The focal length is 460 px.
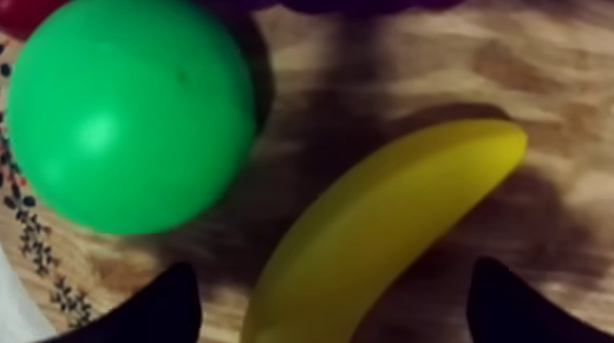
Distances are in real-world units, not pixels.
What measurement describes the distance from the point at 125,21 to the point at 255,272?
0.315ft

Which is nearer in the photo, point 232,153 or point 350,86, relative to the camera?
point 232,153

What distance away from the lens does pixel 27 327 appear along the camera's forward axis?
19.1 cm

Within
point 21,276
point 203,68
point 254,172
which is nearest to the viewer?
point 203,68

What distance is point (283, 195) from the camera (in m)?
0.142

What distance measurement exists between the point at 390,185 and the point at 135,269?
104 millimetres

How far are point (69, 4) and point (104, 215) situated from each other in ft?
0.159

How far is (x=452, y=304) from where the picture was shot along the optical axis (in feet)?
0.465

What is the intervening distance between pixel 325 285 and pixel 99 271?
0.099 metres

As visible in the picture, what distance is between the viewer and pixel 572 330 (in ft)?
0.246

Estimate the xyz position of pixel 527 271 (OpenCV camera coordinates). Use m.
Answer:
(0.071, 0.032, 0.134)

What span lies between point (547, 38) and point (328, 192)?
77mm

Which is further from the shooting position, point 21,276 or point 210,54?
point 21,276

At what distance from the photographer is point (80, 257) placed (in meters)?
0.160

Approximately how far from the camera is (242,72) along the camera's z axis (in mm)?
103

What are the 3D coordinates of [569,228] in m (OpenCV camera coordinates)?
(0.083, 0.017, 0.127)

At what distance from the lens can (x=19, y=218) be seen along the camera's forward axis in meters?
0.159

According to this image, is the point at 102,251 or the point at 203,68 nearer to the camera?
the point at 203,68

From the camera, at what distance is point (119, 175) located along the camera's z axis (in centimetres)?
8.8

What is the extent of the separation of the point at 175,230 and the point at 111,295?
0.139 ft

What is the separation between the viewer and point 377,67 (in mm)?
127

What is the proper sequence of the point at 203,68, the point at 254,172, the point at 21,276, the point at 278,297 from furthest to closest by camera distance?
the point at 21,276 > the point at 254,172 > the point at 278,297 > the point at 203,68

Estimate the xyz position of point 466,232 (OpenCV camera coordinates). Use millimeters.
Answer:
(49, 19, 135)
